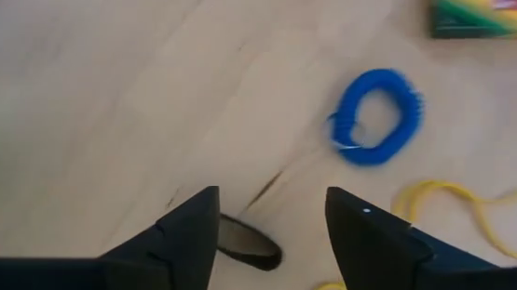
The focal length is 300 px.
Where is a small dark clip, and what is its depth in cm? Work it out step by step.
Position in the image: (246, 243)
Edges: (239, 260), (255, 229)
Size in the image = √((255 - 239)² + (260 - 229)²) = 35 px
Physical size ≈ 1.9 cm
Depth = focal length · physical size / size in the image = 300 · 1.9 / 35 = 16.3 cm
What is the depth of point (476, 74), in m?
0.178
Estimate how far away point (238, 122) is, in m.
0.170
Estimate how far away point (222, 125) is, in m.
0.169
